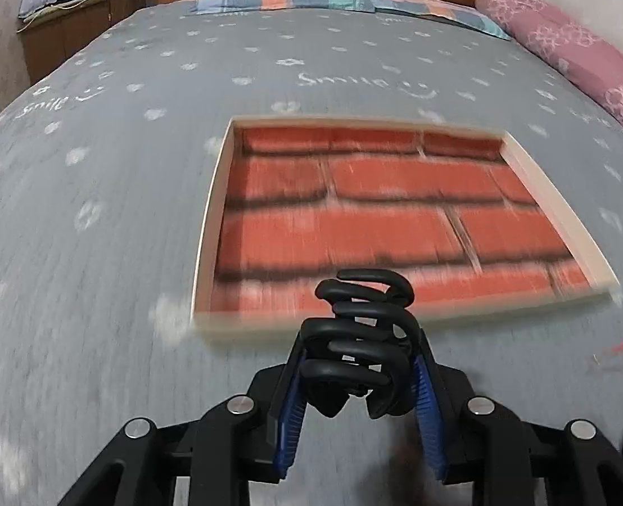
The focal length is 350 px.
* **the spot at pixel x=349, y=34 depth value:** 78.8 centimetres.
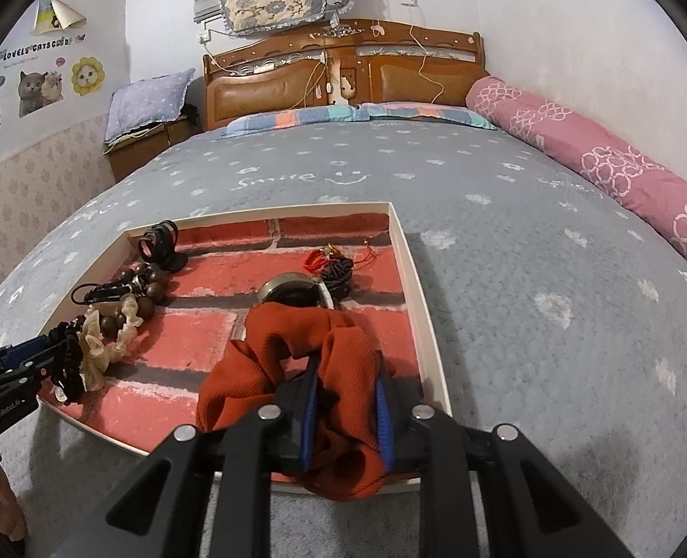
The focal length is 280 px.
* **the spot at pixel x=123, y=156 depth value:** 130.3 centimetres.
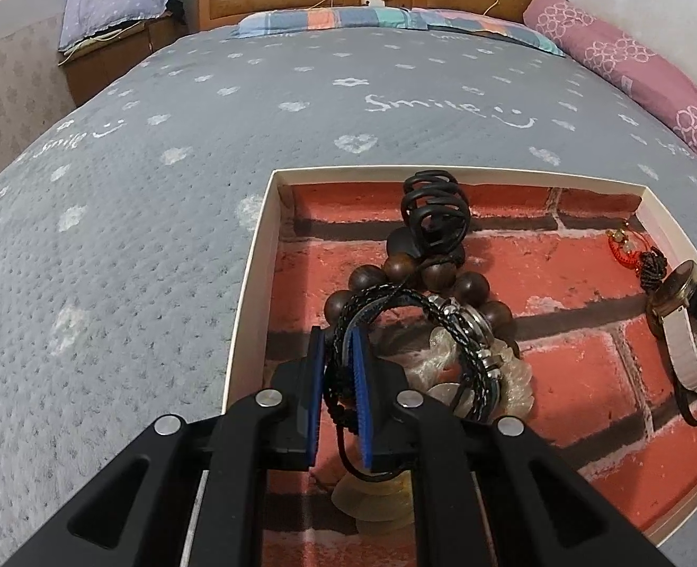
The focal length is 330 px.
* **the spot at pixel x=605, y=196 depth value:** 20.9 centimetres.
